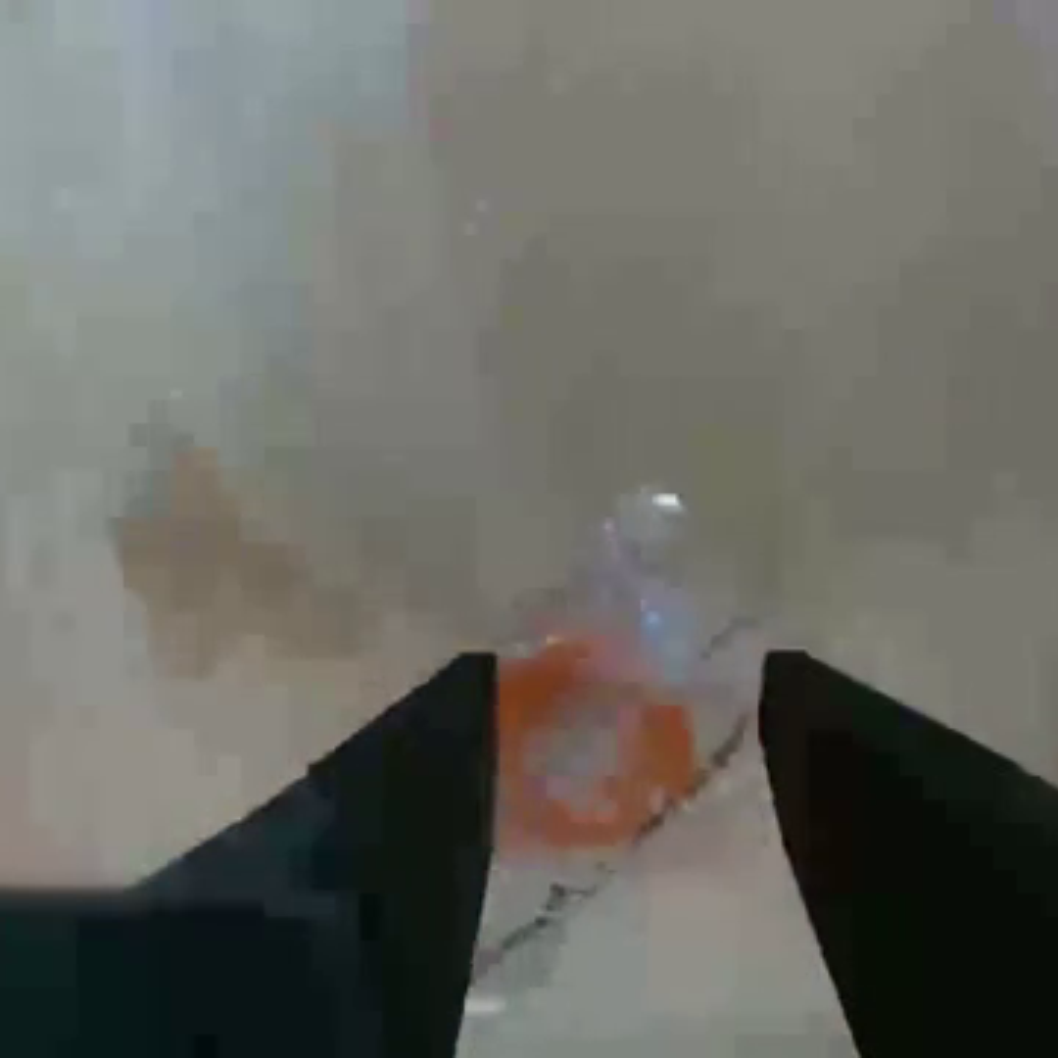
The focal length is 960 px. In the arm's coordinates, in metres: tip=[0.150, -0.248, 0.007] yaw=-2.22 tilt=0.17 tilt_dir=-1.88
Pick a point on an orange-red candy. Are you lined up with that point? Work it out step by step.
Orange-red candy: pixel (571, 745)
Going straight down, the gripper lands at: (619, 658)
Offset right in the image: about -0.006 m
Offset up in the image: about -0.012 m
Image right, in the arm's axes = (cos(yaw), sin(yaw)) = (cos(-2.22), sin(-2.22)) = (-0.605, -0.797)
Image up, in the arm's axes = (-sin(yaw), cos(yaw)) = (0.797, -0.605)
Move = offset right * image right + offset up * image up = -0.006 * (-0.605, -0.797) + (-0.012) * (0.797, -0.605) = (-0.006, 0.012) m
Target = tip + move = (0.150, -0.248) + (-0.006, 0.012) = (0.144, -0.236) m
Length of the move = sqrt((-0.006)^2 + 0.012^2) = 0.013 m
Lined up (within 0.02 m)? 0.013 < 0.02, so yes
